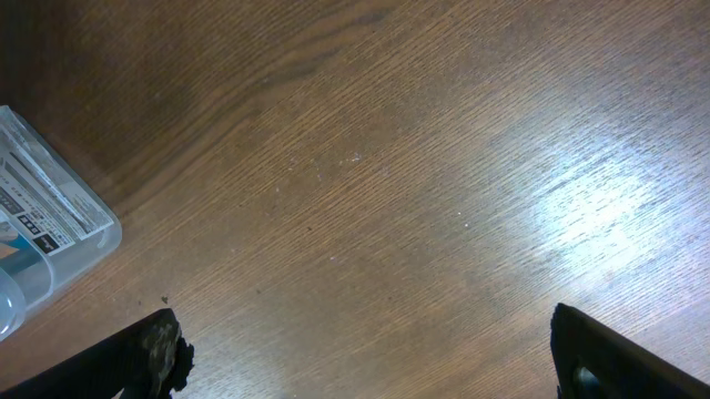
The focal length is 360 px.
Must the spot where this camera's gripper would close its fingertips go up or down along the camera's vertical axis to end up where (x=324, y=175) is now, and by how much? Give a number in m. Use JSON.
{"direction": "up", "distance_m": 0.050}

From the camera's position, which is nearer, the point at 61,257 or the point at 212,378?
the point at 61,257

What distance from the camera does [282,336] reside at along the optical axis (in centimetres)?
27.4

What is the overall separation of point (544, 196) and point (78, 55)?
0.312 meters

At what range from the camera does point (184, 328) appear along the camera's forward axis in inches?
10.78

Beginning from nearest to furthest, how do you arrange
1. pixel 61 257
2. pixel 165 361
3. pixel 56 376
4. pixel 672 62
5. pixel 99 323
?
pixel 56 376 < pixel 165 361 < pixel 61 257 < pixel 672 62 < pixel 99 323

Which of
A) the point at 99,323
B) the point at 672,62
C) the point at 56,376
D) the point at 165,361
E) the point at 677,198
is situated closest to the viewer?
the point at 56,376

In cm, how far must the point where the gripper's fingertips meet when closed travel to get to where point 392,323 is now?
18.6

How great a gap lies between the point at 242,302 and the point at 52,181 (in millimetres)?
142

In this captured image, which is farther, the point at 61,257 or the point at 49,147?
the point at 49,147

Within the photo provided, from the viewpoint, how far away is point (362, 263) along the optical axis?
0.256 meters

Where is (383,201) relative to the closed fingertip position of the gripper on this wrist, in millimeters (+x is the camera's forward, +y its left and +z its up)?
(148, -21, 33)

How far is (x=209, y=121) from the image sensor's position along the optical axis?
9.07 inches

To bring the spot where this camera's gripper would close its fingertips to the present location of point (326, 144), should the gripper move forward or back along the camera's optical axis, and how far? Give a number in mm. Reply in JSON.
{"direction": "forward", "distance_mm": 138}

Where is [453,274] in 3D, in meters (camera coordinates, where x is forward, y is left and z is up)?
(0.257, -0.072, -0.054)

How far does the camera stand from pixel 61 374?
62mm

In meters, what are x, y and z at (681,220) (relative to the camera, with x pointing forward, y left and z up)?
(0.243, -0.225, -0.015)

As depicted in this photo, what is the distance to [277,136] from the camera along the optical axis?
0.232m

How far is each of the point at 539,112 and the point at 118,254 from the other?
304 millimetres

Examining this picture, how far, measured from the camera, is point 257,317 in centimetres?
27.0

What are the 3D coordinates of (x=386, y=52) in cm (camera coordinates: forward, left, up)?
(21.7, -2.1, 8.8)

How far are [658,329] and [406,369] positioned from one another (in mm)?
190

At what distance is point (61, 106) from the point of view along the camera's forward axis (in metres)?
0.229

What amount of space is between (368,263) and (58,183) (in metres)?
0.203

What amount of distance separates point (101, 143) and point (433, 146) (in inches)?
8.57

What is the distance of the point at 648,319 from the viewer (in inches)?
10.40

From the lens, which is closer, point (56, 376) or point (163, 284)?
point (56, 376)
